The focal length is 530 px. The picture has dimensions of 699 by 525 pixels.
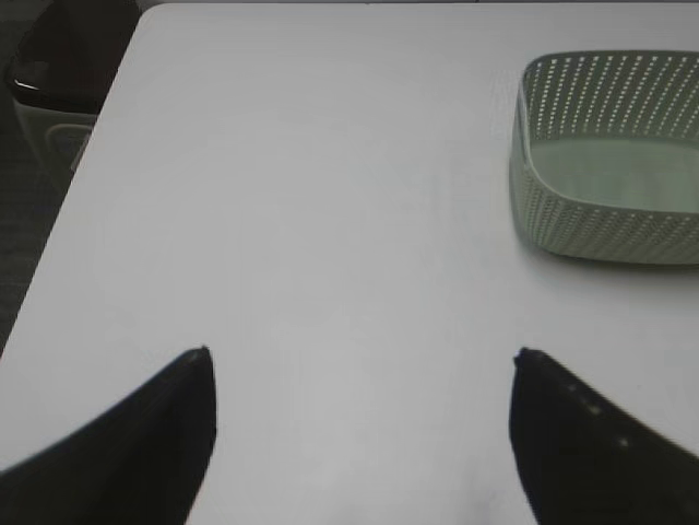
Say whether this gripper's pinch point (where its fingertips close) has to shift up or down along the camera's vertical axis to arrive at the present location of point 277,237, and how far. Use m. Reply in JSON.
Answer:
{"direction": "up", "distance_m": 0.041}

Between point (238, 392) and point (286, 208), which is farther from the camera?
point (286, 208)

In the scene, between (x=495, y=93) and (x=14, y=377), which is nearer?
(x=14, y=377)

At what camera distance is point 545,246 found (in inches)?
16.64

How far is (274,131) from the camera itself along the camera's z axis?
1.690ft

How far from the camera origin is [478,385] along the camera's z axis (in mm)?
384

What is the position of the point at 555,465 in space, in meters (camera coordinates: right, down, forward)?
(0.036, 0.039, 0.096)

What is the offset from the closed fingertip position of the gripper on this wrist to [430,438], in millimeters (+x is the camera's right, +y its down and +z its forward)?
(51, 97, 247)

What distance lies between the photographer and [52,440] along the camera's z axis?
0.37 m

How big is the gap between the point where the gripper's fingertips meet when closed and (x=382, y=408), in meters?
0.27

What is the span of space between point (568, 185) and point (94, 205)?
41.6 centimetres

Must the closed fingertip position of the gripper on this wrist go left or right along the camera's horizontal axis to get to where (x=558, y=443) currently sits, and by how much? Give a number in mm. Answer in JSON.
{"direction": "right", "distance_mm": 34}

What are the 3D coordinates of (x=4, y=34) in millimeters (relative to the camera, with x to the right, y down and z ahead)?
(-1105, -676, 1712)

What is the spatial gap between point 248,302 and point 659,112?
38.6cm

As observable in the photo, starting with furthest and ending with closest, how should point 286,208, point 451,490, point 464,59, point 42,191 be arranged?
point 42,191, point 464,59, point 286,208, point 451,490

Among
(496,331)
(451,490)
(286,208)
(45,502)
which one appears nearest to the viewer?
(45,502)

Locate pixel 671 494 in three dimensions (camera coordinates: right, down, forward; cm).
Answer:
(3.9, 3.0, 6.7)

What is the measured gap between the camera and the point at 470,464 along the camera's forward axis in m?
0.36

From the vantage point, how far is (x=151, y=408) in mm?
90

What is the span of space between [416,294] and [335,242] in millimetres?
82

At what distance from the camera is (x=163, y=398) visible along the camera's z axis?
9.4 cm

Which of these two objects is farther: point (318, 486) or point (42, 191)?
point (42, 191)

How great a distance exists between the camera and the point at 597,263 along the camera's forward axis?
1.423 feet

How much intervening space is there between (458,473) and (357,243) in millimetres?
190

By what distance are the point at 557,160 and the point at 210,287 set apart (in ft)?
1.06

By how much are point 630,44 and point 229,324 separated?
1.627 ft

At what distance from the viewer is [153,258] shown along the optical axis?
44.5cm
